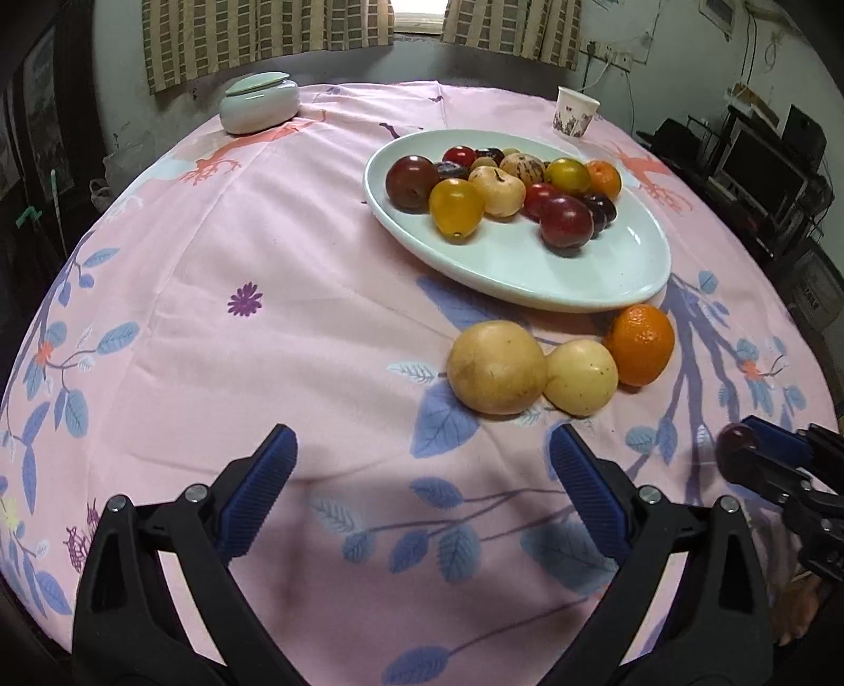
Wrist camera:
How far away does the large tan round fruit at pixel (496, 372) sit from the point where this was shot?
(A) 13.0 cm
(B) 7.6 cm
(C) 2.5 cm
(D) 4.4 cm
A
Tell me which of the white jar at pixel (259, 101) and the white oval plate sits nearer to the lens.
(A) the white oval plate
(B) the white jar
A
2 cm of clearance, enough for the large tan round fruit at pixel (496, 372)?
(A) No
(B) Yes
A
How far do you reckon the large tan round fruit at pixel (496, 372) is from the white oval plate at pixel (622, 267)?
(A) 11.5 cm
(B) 5.4 cm
(C) 16.7 cm
(D) 7.9 cm
C
